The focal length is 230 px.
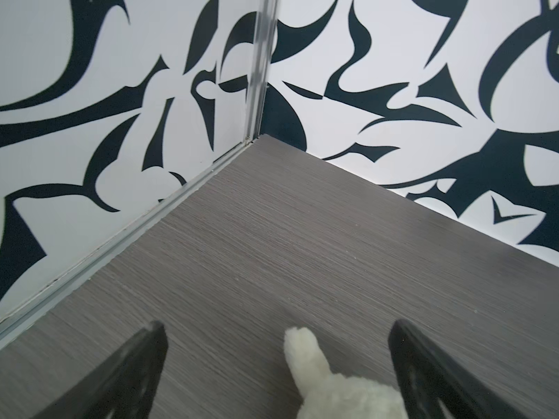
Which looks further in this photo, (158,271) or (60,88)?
(158,271)

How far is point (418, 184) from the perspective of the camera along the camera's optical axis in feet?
1.781

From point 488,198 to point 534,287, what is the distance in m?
0.169

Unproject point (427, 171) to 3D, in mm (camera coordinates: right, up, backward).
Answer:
(321, 78, -523)

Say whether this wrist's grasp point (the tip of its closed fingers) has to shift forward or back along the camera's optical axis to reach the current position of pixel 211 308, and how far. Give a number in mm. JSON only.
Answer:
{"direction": "forward", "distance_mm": 172}

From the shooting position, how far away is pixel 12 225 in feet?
0.731

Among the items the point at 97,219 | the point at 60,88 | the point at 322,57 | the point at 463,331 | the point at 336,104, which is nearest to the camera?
the point at 60,88

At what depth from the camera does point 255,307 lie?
28.4cm

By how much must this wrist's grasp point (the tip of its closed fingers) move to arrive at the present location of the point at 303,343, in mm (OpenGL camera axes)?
(25, -66, -121)

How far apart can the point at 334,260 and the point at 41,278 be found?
1.237ft

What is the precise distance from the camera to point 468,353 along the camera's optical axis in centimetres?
31.0

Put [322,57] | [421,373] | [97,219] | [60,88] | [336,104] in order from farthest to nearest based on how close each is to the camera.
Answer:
[336,104] → [322,57] → [97,219] → [60,88] → [421,373]

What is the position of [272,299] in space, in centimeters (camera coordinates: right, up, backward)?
(-1.0, -10.6, -29.9)

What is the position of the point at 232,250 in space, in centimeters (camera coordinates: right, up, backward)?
(-6.8, -5.5, -33.7)

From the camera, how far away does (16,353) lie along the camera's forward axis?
204 mm

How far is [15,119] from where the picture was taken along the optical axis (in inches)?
7.58

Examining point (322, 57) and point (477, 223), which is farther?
point (477, 223)

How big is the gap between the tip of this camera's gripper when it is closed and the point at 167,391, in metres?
0.176

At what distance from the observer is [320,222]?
423 mm

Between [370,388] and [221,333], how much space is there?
150mm

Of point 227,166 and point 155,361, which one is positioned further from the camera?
point 227,166

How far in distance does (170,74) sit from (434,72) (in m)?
0.454

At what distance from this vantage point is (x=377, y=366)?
0.272m

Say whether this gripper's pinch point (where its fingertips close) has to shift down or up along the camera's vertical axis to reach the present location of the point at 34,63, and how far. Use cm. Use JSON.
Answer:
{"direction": "up", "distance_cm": 16.6}

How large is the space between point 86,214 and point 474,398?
1.232 ft

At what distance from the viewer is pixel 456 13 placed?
381mm

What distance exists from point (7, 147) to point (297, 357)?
1.016ft
